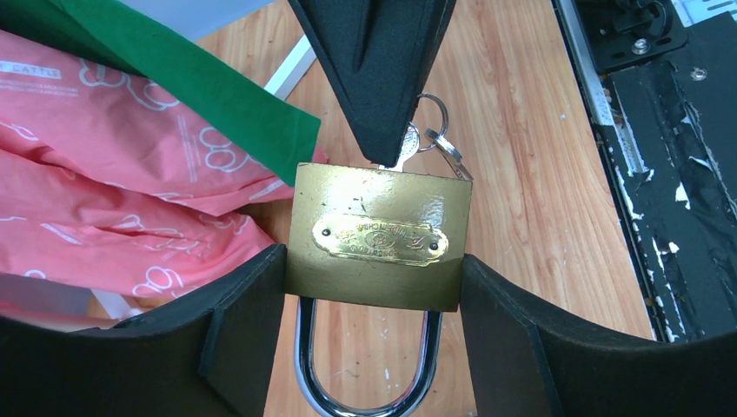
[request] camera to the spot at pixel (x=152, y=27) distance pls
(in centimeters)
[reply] 22.2 centimeters
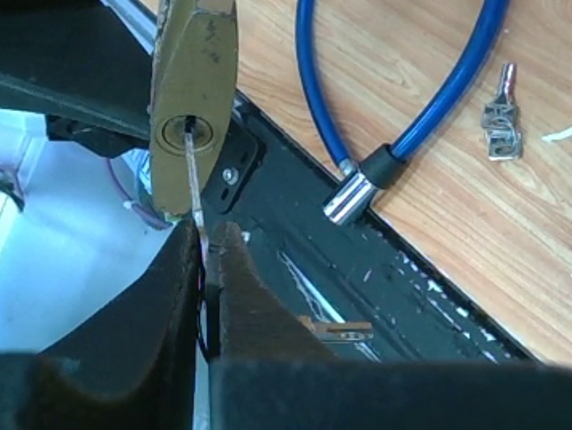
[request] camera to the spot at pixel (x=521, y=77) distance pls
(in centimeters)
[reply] 39.6 centimeters
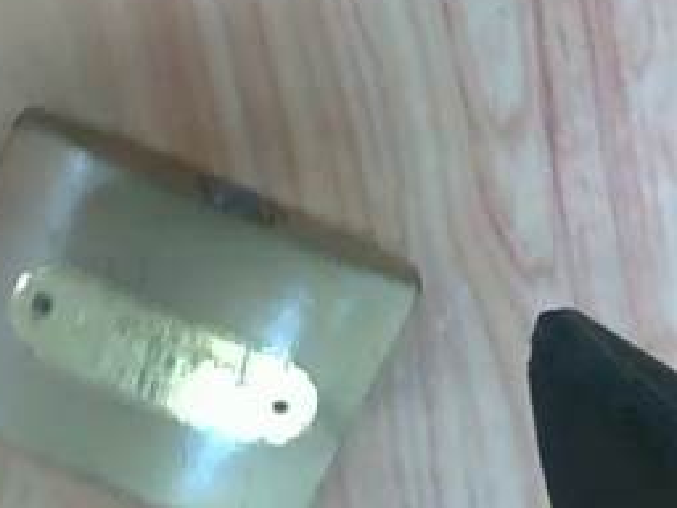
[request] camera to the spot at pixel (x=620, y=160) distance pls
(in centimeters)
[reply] 18.3 centimeters
